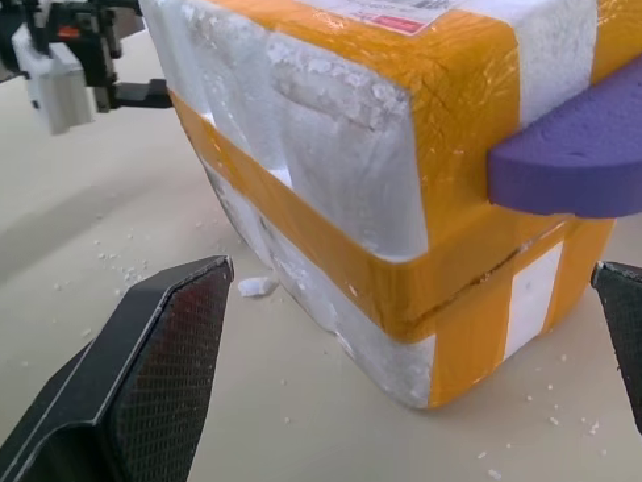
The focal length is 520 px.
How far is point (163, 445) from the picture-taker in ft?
0.235

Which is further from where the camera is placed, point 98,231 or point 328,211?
point 98,231

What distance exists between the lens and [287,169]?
0.228 metres

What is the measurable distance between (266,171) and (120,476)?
20.4 cm

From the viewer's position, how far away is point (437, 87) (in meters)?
0.144

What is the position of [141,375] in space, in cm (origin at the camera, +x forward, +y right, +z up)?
(6.4, -2.2, -1.6)

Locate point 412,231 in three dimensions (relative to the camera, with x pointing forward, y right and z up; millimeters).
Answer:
(176, 31, 3)

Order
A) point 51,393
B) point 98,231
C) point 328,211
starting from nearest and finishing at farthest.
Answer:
point 51,393 → point 328,211 → point 98,231

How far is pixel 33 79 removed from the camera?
1.112ft

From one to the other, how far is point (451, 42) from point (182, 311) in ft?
0.375

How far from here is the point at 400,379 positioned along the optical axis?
259 millimetres

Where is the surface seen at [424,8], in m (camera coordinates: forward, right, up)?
(0.169, 0.034, 0.076)

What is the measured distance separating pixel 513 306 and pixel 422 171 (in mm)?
128

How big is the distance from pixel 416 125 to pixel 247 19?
0.091 meters

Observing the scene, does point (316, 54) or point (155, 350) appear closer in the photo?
point (155, 350)

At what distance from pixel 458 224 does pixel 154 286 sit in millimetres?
132

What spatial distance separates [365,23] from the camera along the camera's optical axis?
0.169 metres

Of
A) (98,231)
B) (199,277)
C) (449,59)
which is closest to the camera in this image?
(199,277)

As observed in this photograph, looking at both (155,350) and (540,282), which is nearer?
(155,350)

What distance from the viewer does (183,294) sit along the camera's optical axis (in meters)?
0.077

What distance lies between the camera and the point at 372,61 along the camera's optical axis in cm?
14.9

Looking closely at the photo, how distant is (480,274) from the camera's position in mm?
219
